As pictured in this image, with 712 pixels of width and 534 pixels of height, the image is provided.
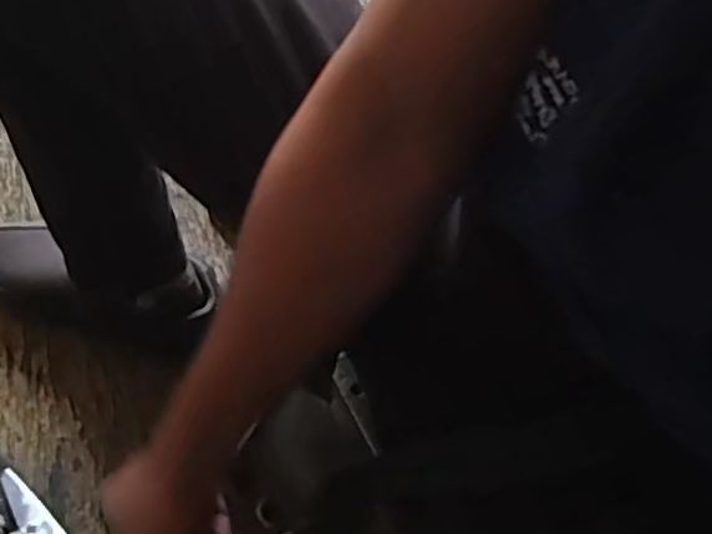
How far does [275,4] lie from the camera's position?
17.06 inches

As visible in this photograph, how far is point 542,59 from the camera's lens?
27.0 cm

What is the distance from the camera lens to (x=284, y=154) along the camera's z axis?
1.149 ft

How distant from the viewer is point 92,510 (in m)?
0.636

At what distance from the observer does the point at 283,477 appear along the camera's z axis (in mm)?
640

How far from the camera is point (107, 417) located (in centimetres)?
66.8

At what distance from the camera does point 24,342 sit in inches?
26.34

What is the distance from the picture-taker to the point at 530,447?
0.350 metres
